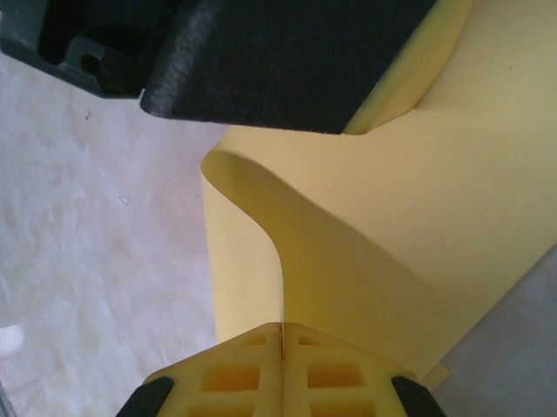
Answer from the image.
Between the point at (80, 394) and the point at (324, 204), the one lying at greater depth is the point at (80, 394).
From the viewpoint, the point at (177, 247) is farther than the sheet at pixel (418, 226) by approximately 0.050 m.
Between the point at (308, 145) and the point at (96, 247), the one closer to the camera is the point at (308, 145).
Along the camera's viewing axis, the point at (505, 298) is 0.081 m out.
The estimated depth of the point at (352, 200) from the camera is 0.102 m.
